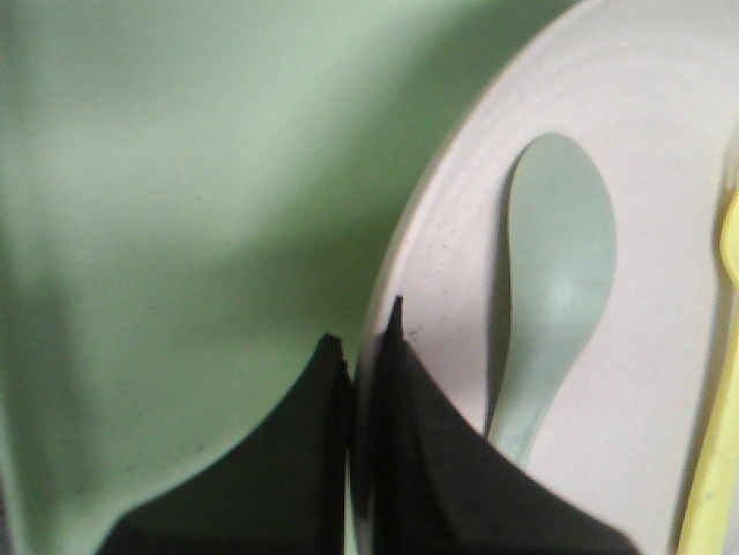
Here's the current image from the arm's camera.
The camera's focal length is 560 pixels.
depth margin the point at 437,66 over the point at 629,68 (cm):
2.7
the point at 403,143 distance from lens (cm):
18.8
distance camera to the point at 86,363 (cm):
14.1
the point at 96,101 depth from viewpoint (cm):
14.4
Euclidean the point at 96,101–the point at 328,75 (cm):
6.6
